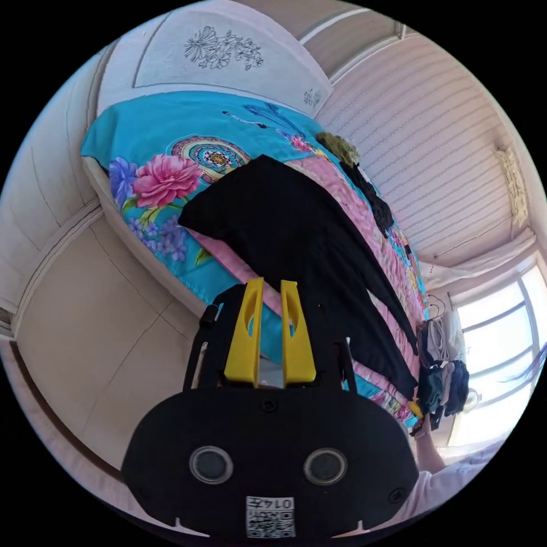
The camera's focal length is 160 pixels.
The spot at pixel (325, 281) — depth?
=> Approx. 13.5 inches
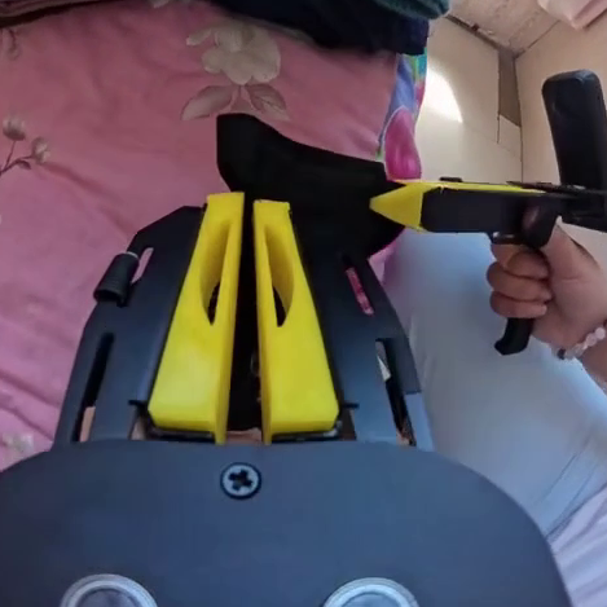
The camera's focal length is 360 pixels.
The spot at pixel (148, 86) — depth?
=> Approx. 12.0 inches
